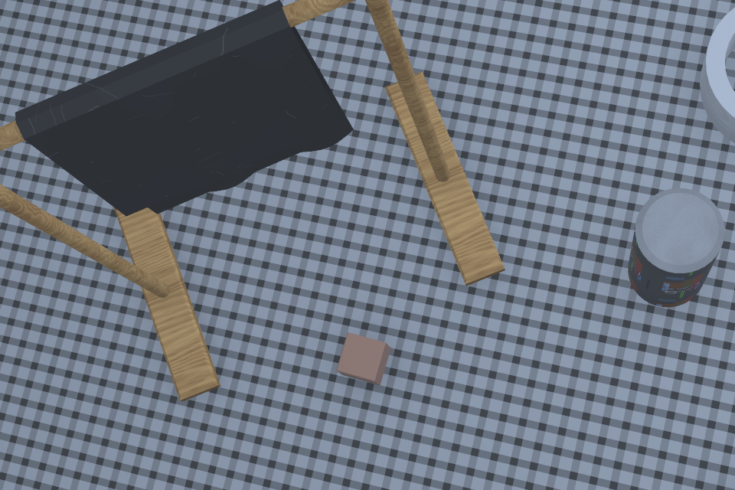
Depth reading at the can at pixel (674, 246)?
80.6 cm
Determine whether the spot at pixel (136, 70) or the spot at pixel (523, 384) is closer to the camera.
the spot at pixel (136, 70)
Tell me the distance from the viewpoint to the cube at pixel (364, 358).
92.9 cm
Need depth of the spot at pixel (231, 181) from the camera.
84.0 cm
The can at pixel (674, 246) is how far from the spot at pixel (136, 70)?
35.3 cm
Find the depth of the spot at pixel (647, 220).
81.2 cm
